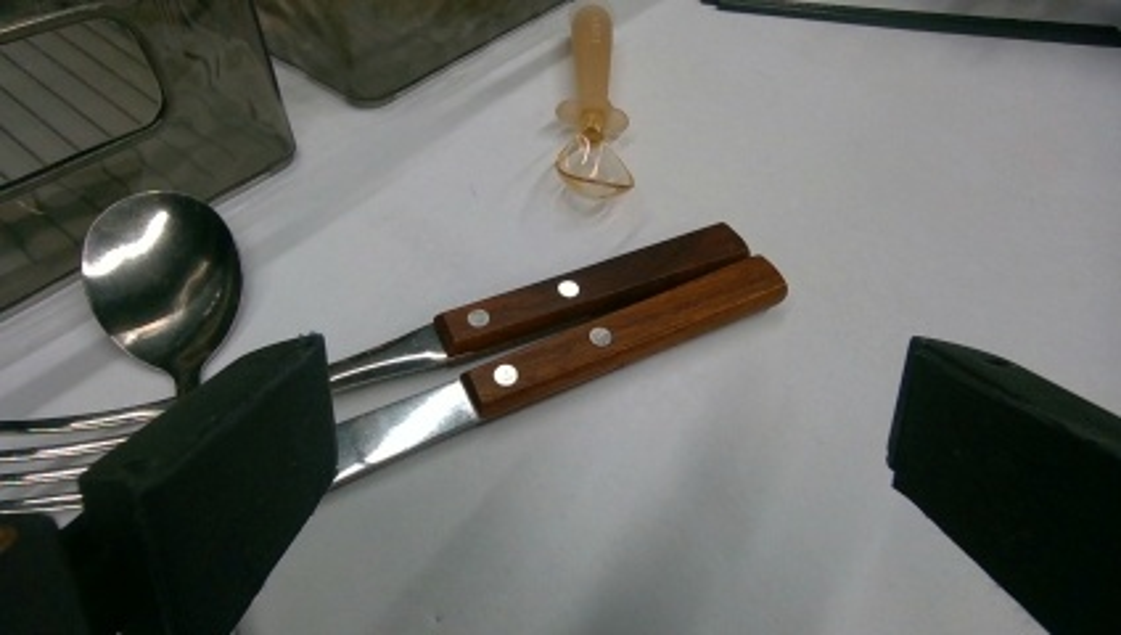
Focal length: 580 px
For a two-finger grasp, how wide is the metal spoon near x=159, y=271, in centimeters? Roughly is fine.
4 centimeters
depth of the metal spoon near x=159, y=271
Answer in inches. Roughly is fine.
6 inches
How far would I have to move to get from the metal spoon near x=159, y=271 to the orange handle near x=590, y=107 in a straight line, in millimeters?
149 millimeters
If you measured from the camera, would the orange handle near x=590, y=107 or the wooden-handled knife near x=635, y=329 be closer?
the wooden-handled knife
